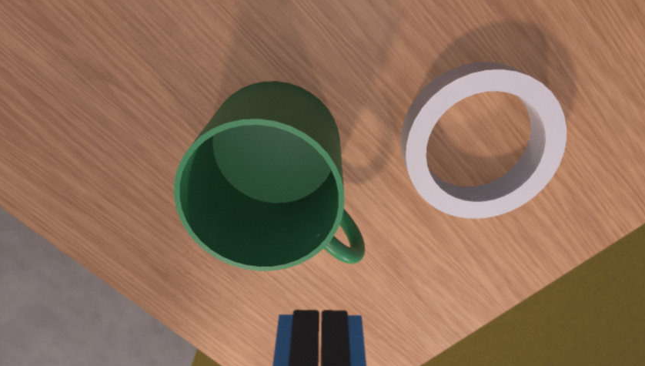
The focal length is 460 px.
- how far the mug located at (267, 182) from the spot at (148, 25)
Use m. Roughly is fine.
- 0.13 m.
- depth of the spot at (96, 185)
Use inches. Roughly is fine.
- 13 in.
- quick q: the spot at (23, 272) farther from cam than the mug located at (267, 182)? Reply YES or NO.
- YES.
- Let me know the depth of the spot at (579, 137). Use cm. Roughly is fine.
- 32 cm.
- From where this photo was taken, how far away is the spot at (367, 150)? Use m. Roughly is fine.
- 0.32 m.
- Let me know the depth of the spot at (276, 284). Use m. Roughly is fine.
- 0.37 m.
